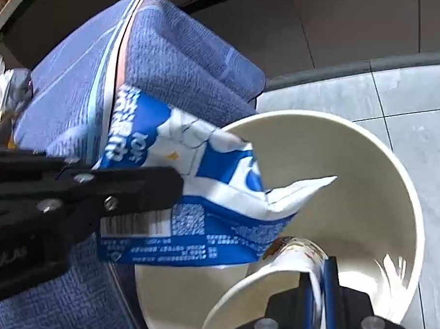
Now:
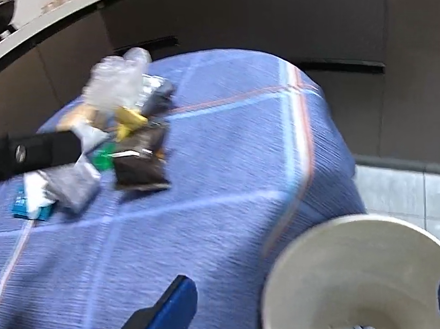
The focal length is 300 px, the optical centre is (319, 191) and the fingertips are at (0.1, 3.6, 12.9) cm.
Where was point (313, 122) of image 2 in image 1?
[134, 34]
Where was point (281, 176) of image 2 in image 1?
[82, 107]
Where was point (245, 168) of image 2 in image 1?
[56, 119]
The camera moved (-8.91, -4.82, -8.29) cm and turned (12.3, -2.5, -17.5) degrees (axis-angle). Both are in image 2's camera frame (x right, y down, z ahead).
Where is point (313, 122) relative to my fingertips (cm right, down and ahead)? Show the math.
Same point in image 1: (134, 34)
Lens distortion: too large to triangulate
Depth ~ 28.5 cm
Right of the camera = (x - centre x) * depth / focal length = (313 - 319) * 28.5 / 300 = -0.6 cm
Down from the camera = (y - centre y) * depth / focal length = (122 - 191) * 28.5 / 300 = -6.6 cm
Offset = (right, down, depth) - fingertips = (-0.6, -6.6, 28.5) - (0.1, 3.6, 12.9) = (-0.7, -10.2, 15.6) cm
Between the fingers? no
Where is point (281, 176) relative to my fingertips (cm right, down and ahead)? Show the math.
Same point in image 1: (82, 107)
Lens distortion: too large to triangulate
Depth ~ 23.2 cm
Right of the camera = (x - centre x) * depth / focal length = (281 - 319) * 23.2 / 300 = -2.9 cm
Down from the camera = (y - centre y) * depth / focal length = (176 - 191) * 23.2 / 300 = -1.2 cm
Offset = (right, down, depth) - fingertips = (-2.9, -1.2, 23.2) - (0.1, 3.6, 12.9) = (-3.0, -4.8, 10.3) cm
Between the fingers? no
